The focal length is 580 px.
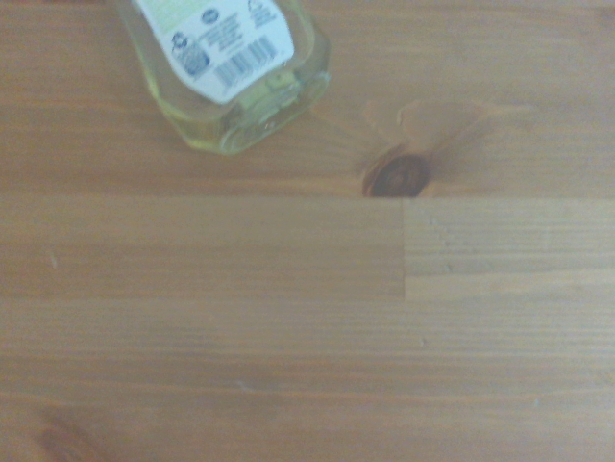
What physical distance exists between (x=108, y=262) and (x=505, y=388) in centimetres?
18.0

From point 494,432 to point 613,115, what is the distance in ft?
0.494

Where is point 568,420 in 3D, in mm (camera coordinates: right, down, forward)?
(112, 77, 249)

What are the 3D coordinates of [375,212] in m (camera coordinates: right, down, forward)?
(0.031, -0.011, 0.259)

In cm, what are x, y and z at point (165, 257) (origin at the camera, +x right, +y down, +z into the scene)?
(-6.1, 0.9, 25.5)

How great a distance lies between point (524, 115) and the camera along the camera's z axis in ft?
0.866

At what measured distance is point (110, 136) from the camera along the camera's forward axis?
261 mm

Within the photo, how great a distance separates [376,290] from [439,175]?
0.193ft

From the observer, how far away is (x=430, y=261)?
256mm

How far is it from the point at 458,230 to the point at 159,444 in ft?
0.517

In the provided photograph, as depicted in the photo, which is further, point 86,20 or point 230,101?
point 86,20

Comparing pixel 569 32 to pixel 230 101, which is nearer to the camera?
pixel 230 101

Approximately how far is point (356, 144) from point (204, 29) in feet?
0.266

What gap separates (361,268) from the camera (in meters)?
0.256

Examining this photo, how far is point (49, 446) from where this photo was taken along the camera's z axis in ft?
0.806

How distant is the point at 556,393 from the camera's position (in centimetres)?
25.0

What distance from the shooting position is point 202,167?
0.260 m

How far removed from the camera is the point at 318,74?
0.253 meters

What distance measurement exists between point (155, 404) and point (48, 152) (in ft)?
0.394

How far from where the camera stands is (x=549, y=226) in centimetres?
25.9
